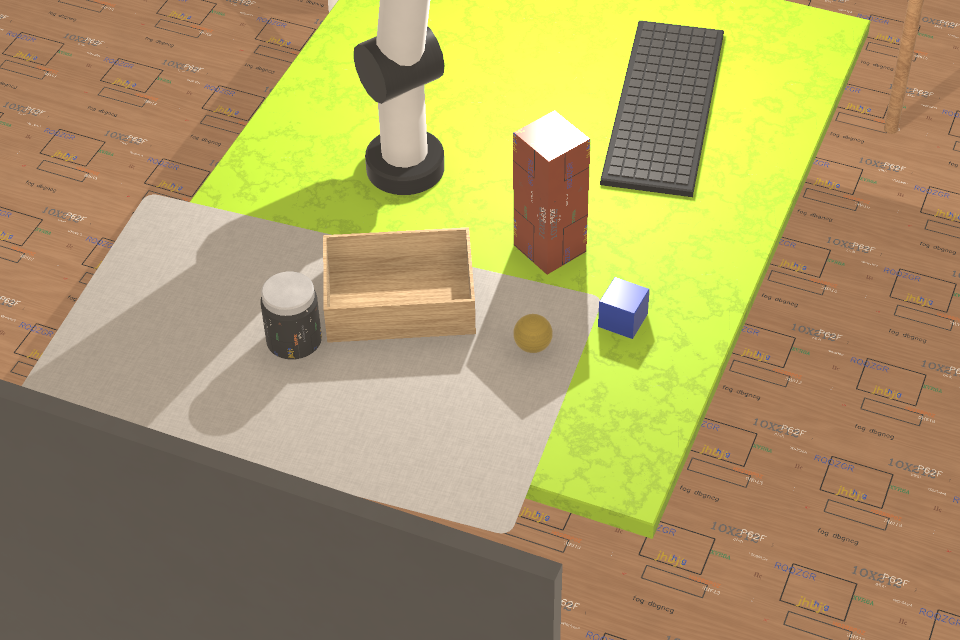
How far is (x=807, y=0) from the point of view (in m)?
3.941

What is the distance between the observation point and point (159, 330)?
95.86 inches

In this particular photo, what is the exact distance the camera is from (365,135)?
268.4 centimetres

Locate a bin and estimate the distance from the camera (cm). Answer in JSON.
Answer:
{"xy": [398, 285], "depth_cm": 247.8}

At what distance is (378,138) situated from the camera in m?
2.627

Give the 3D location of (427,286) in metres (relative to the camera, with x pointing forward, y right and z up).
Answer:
(2.476, -0.070, 0.044)

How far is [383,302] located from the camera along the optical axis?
245.8 cm

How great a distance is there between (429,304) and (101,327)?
1.434 feet

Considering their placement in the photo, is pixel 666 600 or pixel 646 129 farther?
pixel 666 600

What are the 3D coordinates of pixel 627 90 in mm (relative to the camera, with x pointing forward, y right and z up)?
(2720, 215, 335)

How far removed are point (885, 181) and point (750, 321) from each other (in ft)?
1.516

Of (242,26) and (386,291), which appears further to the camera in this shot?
(242,26)

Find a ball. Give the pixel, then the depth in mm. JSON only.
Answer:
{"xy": [533, 333], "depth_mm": 2361}

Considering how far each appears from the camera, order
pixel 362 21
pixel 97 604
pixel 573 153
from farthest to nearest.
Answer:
1. pixel 362 21
2. pixel 573 153
3. pixel 97 604

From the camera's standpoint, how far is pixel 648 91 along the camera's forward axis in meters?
2.713

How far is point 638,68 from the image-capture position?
9.017ft

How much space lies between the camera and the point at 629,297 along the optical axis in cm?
239.4

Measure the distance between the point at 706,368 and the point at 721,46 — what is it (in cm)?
64.1

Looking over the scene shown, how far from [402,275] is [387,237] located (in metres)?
0.060
